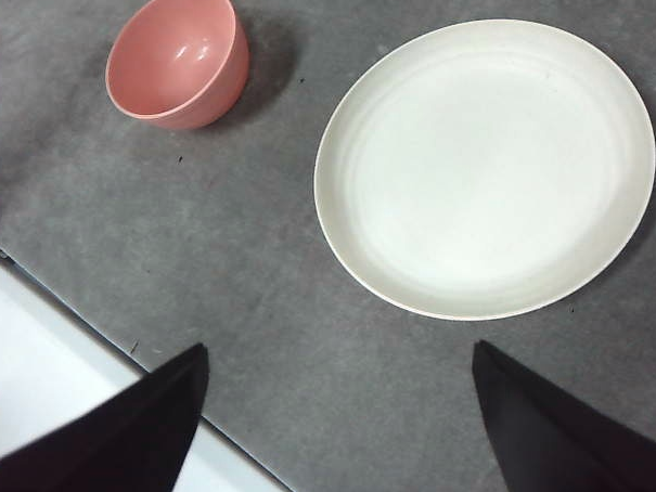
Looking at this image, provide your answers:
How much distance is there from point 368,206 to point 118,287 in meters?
0.215

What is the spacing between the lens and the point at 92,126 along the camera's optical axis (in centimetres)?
47.4

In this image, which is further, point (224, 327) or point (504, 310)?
point (224, 327)

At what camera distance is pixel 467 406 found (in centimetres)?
28.1

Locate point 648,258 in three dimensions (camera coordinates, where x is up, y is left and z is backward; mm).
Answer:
(-7, -179, -270)

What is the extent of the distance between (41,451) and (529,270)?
26.6cm

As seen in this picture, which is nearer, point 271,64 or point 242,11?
point 271,64

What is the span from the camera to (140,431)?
9.0 centimetres

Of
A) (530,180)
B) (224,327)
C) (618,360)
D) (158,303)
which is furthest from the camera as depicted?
(158,303)

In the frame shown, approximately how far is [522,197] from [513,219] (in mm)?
15

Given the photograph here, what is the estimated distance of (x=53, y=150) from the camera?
1.584 feet

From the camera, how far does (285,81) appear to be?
1.327 ft

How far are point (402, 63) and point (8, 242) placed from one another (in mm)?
392

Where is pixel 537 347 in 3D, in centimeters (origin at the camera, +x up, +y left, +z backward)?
(-5.8, -11.9, -27.8)

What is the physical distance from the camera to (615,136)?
0.936 feet

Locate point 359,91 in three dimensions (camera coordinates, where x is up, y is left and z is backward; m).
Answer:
(0.110, -0.022, -0.345)

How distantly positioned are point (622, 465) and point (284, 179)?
325 millimetres

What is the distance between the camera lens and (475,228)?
12.13 inches

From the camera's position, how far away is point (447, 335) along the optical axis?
0.297 m

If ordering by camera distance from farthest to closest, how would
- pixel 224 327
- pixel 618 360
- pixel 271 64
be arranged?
pixel 271 64 → pixel 224 327 → pixel 618 360

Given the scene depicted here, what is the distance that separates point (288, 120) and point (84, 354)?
0.245m

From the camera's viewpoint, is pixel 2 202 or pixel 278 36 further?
pixel 2 202

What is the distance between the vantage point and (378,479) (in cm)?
28.7
